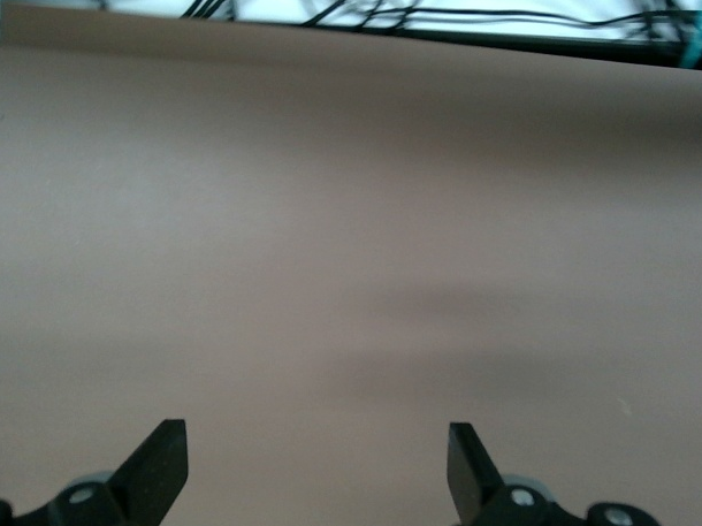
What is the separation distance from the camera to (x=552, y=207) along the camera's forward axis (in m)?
0.46

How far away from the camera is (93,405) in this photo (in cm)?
44.4

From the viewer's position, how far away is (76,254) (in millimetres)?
439

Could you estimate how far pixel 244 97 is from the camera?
0.44 metres

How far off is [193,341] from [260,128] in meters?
0.22

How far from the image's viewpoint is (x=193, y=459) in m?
0.45

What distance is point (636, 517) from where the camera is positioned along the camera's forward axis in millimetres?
92

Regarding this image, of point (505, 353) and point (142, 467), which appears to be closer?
point (142, 467)

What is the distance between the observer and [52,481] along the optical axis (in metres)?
0.44

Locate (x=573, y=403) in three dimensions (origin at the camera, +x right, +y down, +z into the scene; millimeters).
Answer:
(234, 148, 462)

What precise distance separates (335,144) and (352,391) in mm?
250

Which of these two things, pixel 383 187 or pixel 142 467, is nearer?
pixel 142 467

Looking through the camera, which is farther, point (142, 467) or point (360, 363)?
point (360, 363)

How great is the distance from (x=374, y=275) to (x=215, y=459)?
0.25m

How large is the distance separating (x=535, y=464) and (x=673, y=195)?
12.45 inches

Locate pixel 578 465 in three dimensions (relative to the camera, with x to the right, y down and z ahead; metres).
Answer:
(0.241, 0.215, 0.464)

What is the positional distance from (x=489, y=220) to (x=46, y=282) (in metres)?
0.45

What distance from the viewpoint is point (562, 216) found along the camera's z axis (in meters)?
0.46

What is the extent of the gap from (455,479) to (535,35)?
0.45m

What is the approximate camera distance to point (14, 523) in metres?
0.10

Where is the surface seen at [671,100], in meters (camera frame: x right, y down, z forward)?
(0.329, -0.166, 0.454)
